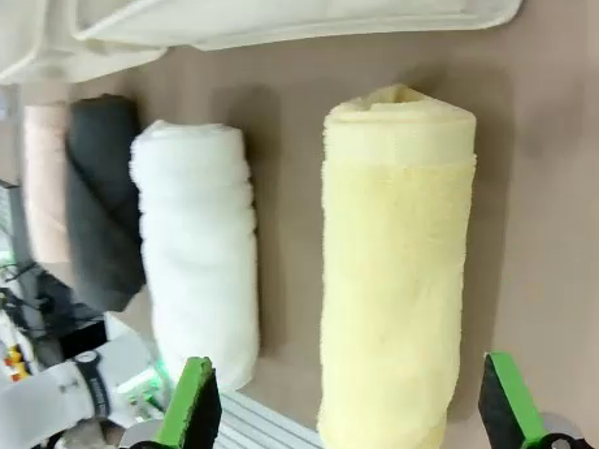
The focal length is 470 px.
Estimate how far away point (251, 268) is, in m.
0.352
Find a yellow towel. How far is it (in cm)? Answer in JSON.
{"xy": [395, 267], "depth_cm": 22.6}
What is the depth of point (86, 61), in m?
0.413
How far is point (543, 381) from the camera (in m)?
0.259
